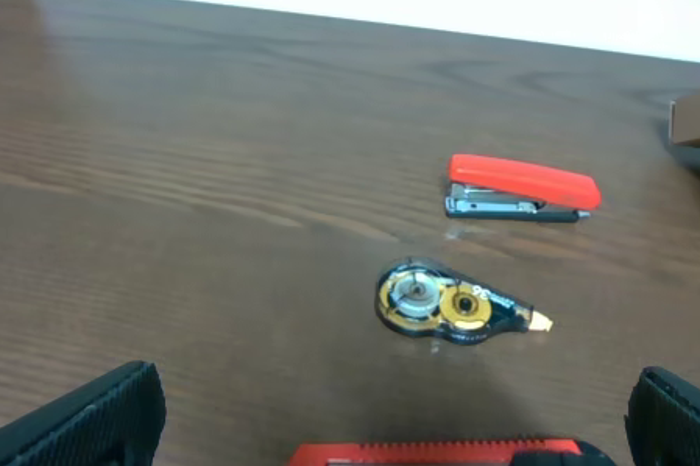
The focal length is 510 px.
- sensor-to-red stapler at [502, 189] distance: 13.2 in.
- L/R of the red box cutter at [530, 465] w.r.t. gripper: Right.
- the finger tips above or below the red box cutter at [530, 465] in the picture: Above.
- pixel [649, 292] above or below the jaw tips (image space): Above.
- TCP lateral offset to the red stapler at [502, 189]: Right 2.8 in.
